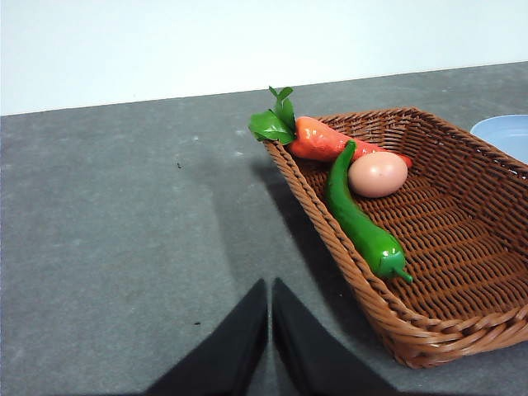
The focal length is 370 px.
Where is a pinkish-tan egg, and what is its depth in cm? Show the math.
Pixel: (376, 175)
Edge pixels: (348, 174), (407, 174)
Span in the image = 407 − 348 = 59 px
Actual span ≈ 5.5 cm
Distance from the camera = focal length × actual span ÷ span in the image = 370 × 5.5 ÷ 59 = 34.5 cm
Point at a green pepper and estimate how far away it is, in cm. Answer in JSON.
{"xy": [380, 249], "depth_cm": 25.7}
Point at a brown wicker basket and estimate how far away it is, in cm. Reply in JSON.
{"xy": [457, 216], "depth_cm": 34.8}
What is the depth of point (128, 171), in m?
0.472
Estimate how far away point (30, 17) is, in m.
0.592
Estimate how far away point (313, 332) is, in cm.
8.6
